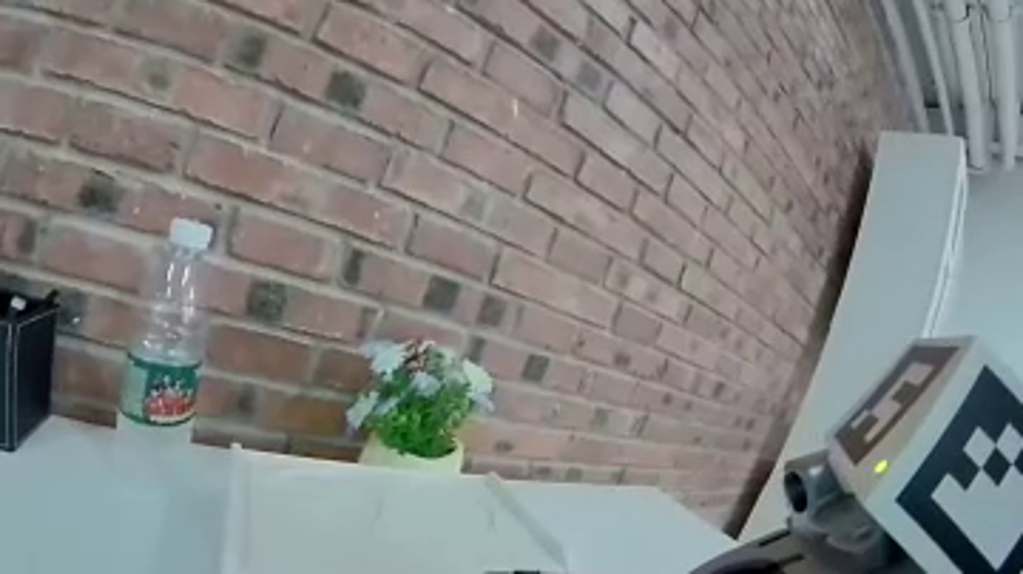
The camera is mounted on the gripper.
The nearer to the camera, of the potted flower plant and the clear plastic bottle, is the clear plastic bottle.
